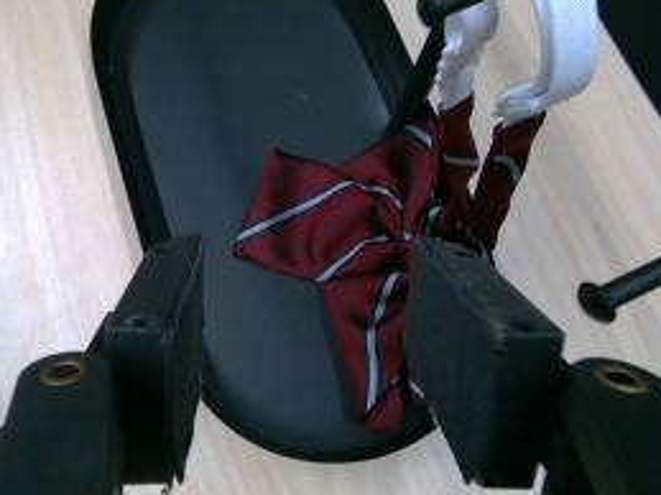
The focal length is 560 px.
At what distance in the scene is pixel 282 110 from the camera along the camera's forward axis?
30.3 centimetres

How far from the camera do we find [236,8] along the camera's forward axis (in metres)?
0.315

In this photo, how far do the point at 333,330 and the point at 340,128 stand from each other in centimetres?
10.9

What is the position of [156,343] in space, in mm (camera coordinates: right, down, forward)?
(-22, 12, 68)

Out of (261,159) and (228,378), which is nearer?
(228,378)

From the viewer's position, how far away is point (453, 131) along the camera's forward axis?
0.634ft

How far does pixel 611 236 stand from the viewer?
0.311 metres

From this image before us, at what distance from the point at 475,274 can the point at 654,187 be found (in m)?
0.279

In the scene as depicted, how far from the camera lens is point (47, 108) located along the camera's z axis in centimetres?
29.2

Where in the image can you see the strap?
[532, 19]

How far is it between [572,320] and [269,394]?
0.157 metres

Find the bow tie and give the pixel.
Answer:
(338, 238)

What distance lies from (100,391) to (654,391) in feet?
0.210

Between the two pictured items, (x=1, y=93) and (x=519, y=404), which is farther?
(x=1, y=93)

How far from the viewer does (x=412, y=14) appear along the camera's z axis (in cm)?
33.1

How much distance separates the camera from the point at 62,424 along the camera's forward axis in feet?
0.185

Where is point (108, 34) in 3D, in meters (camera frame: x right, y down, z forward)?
(-0.127, -0.123, 0.302)

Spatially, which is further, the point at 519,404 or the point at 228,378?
the point at 228,378

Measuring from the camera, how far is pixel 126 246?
0.280 metres
